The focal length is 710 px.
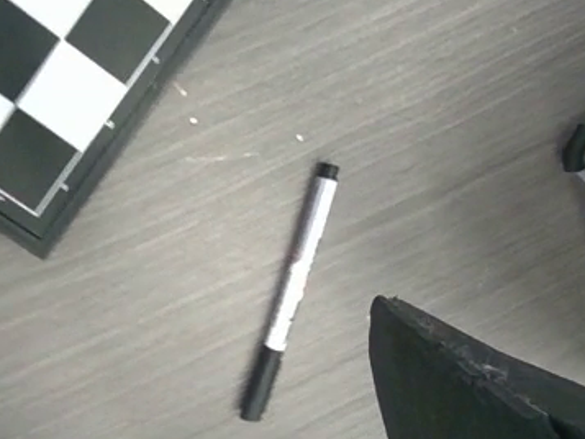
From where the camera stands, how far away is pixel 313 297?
387 mm

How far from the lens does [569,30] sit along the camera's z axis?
15.97 inches

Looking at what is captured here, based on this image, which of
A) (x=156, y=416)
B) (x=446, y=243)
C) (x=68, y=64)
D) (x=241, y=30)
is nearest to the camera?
(x=68, y=64)

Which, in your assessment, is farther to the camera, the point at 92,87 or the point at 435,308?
the point at 435,308

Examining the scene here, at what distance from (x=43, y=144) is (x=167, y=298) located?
0.104 meters

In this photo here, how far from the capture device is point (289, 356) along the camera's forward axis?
0.389 meters

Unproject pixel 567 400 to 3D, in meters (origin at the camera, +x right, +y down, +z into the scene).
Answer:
(0.034, 0.023, 0.095)

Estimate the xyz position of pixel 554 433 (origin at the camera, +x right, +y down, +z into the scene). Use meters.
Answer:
(0.029, 0.024, 0.085)

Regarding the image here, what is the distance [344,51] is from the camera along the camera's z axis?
36.5cm

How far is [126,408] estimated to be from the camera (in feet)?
1.193

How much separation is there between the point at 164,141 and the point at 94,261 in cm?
6.9

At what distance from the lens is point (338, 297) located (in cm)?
39.1

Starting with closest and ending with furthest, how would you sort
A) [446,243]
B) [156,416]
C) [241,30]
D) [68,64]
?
1. [68,64]
2. [241,30]
3. [156,416]
4. [446,243]

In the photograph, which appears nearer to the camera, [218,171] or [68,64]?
[68,64]

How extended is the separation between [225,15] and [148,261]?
0.126m

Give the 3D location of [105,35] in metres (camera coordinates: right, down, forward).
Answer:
(-0.083, -0.082, 0.304)

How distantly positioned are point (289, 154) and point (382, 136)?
5.1 centimetres

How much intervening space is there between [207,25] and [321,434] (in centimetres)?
23.2

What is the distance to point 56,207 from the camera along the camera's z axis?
311 mm

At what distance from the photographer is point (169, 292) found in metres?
0.358

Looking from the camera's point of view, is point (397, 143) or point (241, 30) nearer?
point (241, 30)

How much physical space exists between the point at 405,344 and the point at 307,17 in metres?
0.255

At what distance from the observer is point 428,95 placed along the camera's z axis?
38.6 cm
